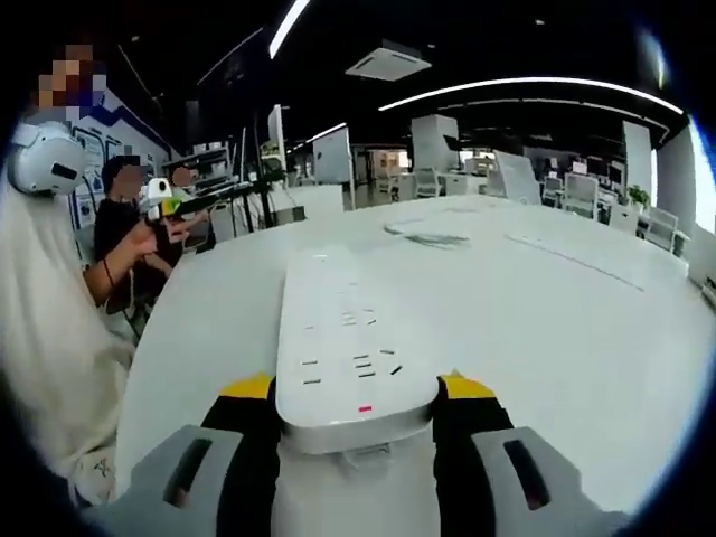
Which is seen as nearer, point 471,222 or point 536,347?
point 536,347

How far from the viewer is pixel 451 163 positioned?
5690 millimetres

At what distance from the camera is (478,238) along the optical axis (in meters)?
0.38

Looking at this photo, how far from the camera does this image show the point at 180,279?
1.078ft

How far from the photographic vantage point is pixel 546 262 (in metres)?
0.27

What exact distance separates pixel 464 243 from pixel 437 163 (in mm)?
6393

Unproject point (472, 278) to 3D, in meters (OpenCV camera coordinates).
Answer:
(0.133, 0.007, 0.250)

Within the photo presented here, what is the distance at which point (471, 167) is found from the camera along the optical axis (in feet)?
16.01

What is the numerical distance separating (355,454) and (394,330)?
69 millimetres

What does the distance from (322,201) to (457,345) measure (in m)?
2.04

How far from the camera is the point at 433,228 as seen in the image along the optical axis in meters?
0.45

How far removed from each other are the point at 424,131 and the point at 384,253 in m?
6.66

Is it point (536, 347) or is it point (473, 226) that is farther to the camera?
point (473, 226)

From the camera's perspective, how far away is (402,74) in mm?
2588

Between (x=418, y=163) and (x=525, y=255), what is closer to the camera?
(x=525, y=255)

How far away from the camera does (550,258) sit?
27.7 centimetres

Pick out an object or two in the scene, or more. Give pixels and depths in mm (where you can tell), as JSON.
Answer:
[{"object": "white table", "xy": [559, 336]}, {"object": "white power strip", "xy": [336, 336], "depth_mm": 115}]

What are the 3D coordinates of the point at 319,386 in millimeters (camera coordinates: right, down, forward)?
(-15, 45, 84)
